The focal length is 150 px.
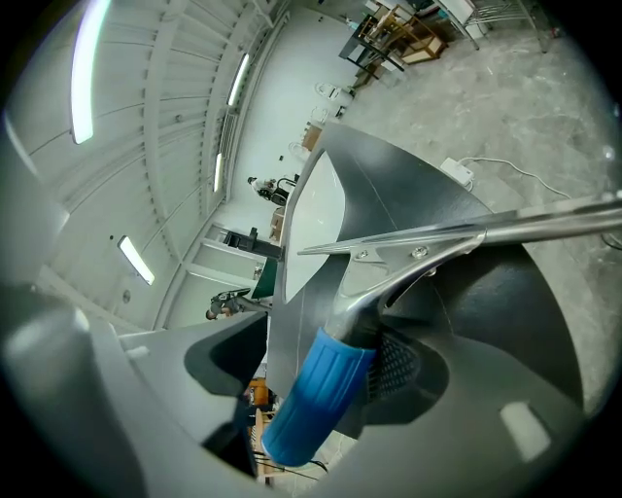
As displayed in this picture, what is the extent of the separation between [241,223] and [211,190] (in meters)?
1.552

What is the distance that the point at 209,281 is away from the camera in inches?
139.90

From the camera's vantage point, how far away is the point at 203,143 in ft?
8.666

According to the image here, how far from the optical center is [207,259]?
3.920 metres

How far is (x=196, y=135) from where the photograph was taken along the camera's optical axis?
225.7 centimetres

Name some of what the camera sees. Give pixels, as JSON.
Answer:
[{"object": "blue handle", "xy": [316, 395]}]

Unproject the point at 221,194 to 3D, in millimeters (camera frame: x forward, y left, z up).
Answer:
(4892, 3398, 1932)

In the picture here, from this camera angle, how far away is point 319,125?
145.99 inches

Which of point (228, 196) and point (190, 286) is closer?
point (190, 286)

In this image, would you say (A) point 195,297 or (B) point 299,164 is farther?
(B) point 299,164

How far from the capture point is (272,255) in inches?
18.78

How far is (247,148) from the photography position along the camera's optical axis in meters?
4.110

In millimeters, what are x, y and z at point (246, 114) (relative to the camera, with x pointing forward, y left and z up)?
(3321, 1937, 3921)

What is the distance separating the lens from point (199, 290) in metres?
3.299

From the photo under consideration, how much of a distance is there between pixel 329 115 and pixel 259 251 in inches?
178.20

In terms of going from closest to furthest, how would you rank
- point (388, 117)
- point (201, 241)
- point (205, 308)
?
point (388, 117) < point (205, 308) < point (201, 241)

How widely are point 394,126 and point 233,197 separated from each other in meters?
5.850

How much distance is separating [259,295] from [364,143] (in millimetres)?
3816
